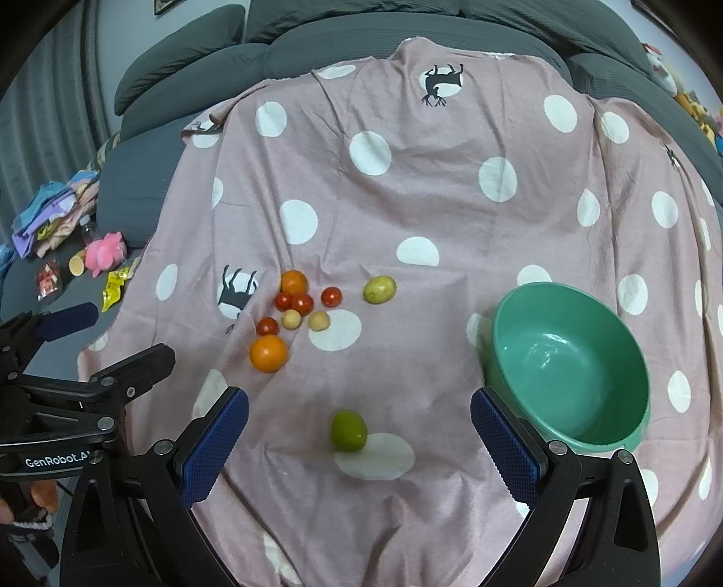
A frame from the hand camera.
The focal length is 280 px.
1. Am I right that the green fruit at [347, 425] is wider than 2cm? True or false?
True
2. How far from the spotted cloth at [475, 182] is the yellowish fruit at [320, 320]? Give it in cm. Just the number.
31.0
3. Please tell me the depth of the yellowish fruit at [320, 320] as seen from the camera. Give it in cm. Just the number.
35.5
